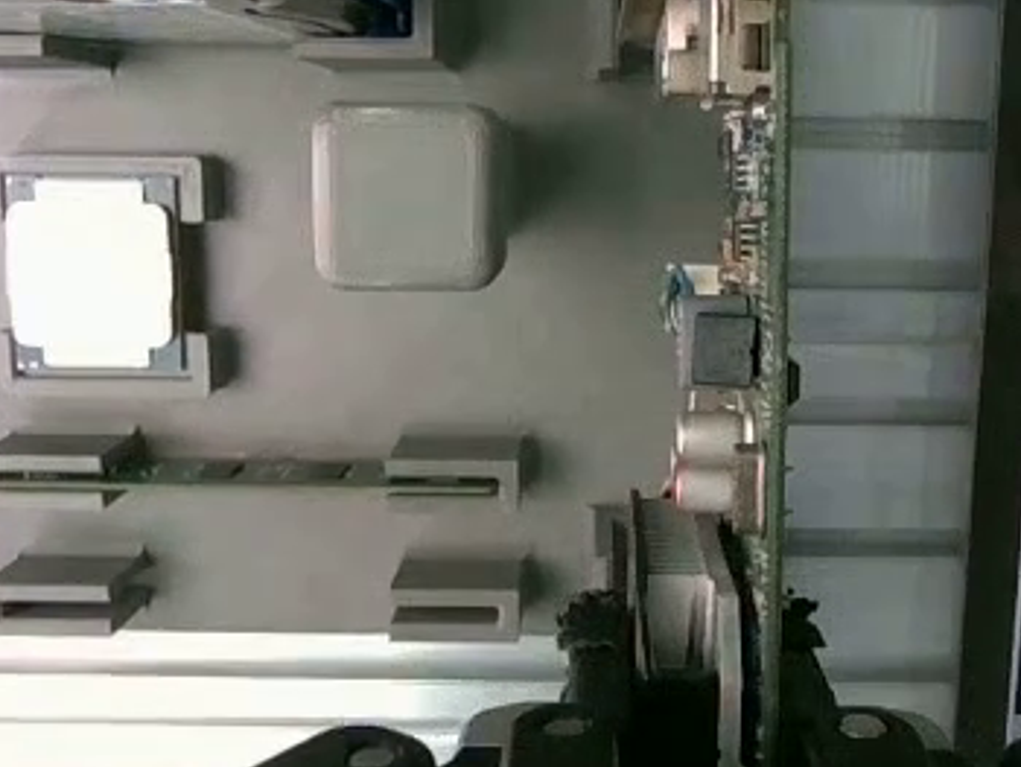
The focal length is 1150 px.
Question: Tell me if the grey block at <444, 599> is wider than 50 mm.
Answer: No

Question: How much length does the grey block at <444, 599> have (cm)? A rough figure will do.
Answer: 3 cm, roughly.

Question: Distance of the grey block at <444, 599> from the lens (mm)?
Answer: I'd estimate 310 mm.

